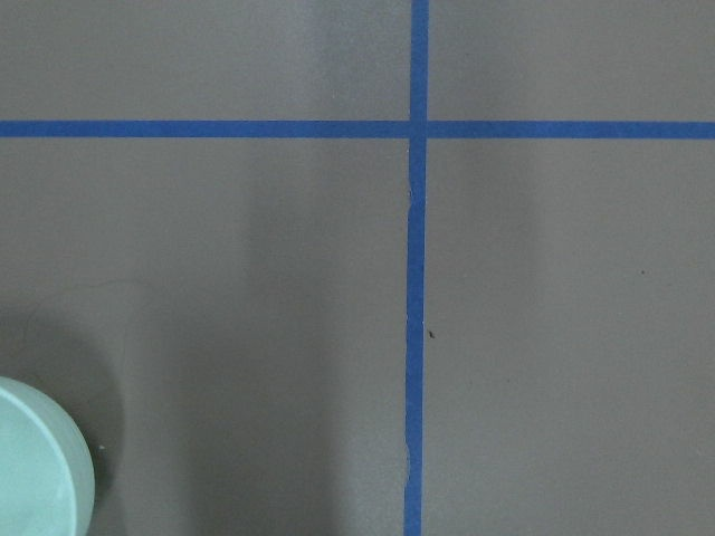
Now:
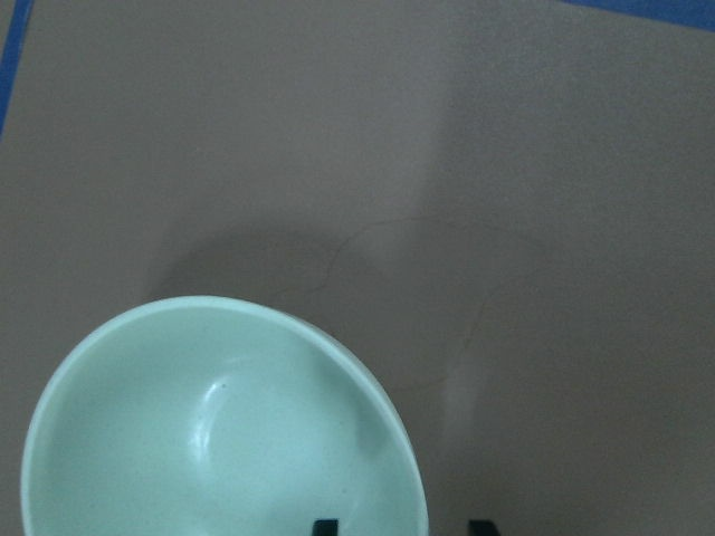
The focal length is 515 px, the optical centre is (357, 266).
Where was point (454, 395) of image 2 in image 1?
[124, 379]
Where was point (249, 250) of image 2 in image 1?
out of view
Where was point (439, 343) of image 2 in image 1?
[105, 350]
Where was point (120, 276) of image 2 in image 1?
out of view
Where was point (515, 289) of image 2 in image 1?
[139, 303]
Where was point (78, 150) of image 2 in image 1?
out of view
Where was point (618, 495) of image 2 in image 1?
[235, 405]
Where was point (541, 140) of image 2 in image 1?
[127, 210]
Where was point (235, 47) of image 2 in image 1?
out of view
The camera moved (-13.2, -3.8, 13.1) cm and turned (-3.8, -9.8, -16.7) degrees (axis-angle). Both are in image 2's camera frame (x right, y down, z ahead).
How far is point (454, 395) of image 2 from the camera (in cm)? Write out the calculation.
Match in image 1: (124, 379)
Lens distortion: small
Corrected for the turn = (124, 379) rotated by (3.8, 9.8, 16.7) degrees = (208, 284)
Shift in x = 208 - 454 = -246 px
Pixels from centre = 208 - 357 = -149 px
Depth = (focal length * move right - pixels from centre * move ahead) / shift = (515 * (-13.2) - (-149) * 13.1) / (-246) = (-6798 - (-1951.9)) / (-246) = -4846.1 / (-246) = 19.7 cm
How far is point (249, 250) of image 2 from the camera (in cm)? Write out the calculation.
Match in image 1: out of view, so can't triangulate
Estimated depth ≈ 20.9 cm
